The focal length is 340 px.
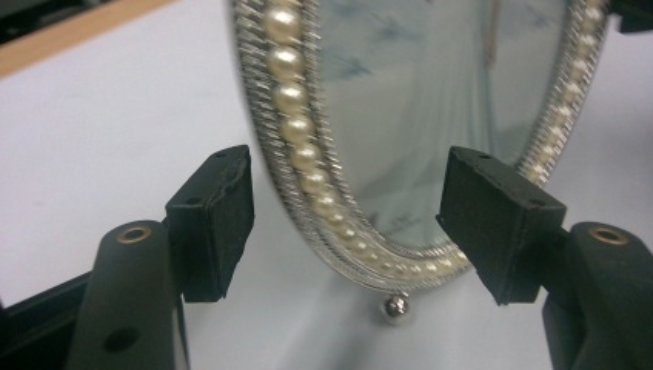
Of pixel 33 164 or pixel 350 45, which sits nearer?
pixel 350 45

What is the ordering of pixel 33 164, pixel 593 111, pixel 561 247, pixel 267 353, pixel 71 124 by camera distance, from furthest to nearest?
1. pixel 593 111
2. pixel 71 124
3. pixel 33 164
4. pixel 267 353
5. pixel 561 247

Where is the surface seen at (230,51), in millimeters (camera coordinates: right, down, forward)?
(-79, -110, 274)

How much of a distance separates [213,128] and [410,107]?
141 mm

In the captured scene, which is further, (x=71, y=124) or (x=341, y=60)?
(x=71, y=124)

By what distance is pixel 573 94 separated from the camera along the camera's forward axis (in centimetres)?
15.9

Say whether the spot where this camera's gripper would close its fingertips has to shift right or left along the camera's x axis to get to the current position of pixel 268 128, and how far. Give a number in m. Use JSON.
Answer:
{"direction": "left", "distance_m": 0.018}

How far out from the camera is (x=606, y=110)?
23.5 cm

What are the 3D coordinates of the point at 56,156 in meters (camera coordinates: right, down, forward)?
(-0.156, -0.017, 0.191)

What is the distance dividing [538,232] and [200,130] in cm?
19.2

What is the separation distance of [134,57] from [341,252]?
0.261 meters

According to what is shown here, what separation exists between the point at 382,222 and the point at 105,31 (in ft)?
1.047

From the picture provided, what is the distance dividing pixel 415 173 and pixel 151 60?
24.1cm

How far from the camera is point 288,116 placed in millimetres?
75

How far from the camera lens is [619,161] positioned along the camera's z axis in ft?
0.661

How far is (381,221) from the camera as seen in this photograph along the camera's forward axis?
0.102 meters

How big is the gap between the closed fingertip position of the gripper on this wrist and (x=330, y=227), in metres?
0.026

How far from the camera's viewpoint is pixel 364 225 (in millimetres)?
93

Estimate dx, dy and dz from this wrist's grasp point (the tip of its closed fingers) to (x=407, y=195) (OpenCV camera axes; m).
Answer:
(0.022, 0.008, 0.003)

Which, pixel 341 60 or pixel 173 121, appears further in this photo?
pixel 173 121

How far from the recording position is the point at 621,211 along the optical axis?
0.177 meters

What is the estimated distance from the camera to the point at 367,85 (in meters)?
0.096

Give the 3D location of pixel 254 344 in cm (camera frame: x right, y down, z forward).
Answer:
(-2.8, 6.2, 13.0)

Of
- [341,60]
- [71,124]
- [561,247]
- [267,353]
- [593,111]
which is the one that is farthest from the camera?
[593,111]

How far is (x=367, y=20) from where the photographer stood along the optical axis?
9.3 cm

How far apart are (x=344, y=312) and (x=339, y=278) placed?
15 millimetres

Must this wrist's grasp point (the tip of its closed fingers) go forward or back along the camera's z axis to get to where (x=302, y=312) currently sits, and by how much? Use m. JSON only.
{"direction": "forward", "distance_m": 0.031}
